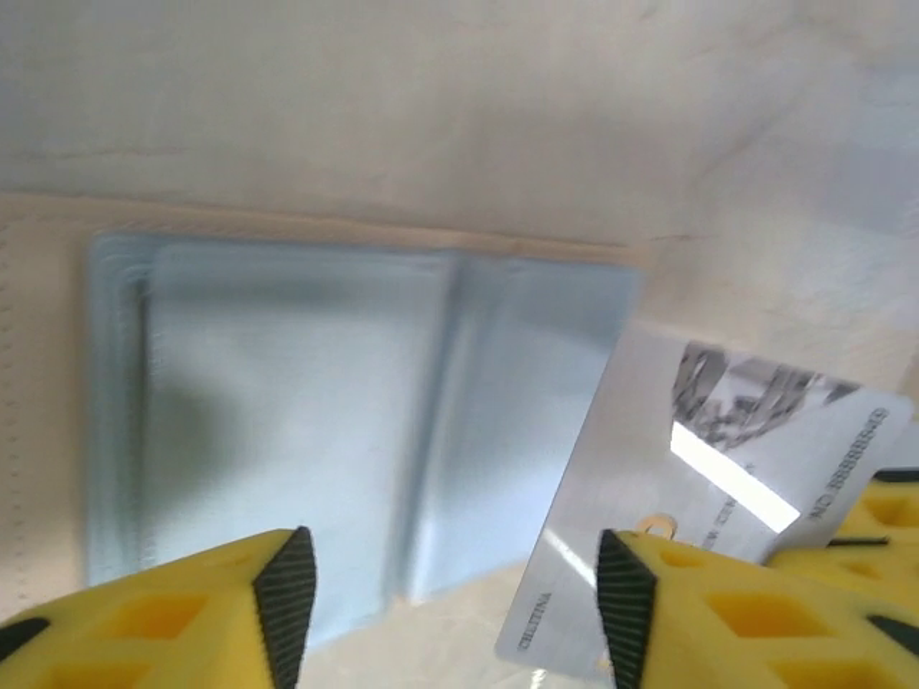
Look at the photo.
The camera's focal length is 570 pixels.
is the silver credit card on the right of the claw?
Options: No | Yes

Yes

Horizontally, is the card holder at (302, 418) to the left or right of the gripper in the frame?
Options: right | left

left

